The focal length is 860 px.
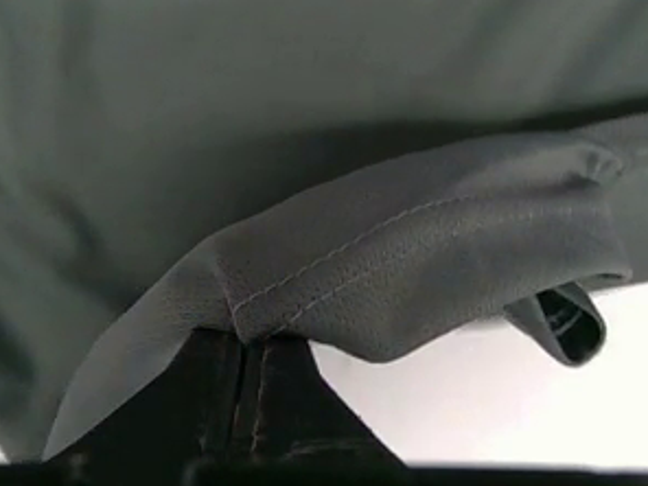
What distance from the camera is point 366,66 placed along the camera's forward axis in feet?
0.855

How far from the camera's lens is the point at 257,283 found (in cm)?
15.3

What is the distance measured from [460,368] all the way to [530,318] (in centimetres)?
4.2

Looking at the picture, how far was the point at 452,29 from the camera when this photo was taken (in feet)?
0.848

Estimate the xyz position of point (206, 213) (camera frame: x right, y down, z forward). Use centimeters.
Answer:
(-3.8, -1.0, 27.4)

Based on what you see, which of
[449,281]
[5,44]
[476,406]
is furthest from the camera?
[476,406]

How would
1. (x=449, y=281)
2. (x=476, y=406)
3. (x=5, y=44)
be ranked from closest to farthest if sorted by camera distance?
(x=449, y=281) < (x=5, y=44) < (x=476, y=406)

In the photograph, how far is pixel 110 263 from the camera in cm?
27.7

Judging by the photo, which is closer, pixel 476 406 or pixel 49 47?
pixel 49 47

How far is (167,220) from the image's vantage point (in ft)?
0.898

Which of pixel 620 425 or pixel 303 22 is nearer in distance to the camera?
pixel 303 22

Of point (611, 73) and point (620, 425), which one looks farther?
point (620, 425)

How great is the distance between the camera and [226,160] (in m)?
0.268

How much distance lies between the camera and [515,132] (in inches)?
10.60

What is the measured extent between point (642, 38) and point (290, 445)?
0.726 ft

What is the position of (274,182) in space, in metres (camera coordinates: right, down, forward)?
(-0.016, -0.019, 0.272)

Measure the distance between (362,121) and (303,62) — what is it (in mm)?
26

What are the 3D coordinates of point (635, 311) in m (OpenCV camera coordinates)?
(0.108, 0.024, 0.302)

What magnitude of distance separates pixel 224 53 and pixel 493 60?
0.268 ft

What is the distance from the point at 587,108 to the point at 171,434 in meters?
0.217

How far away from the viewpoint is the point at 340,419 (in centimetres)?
9.4

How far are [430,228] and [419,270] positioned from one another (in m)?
0.011

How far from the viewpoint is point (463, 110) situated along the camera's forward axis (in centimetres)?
26.8
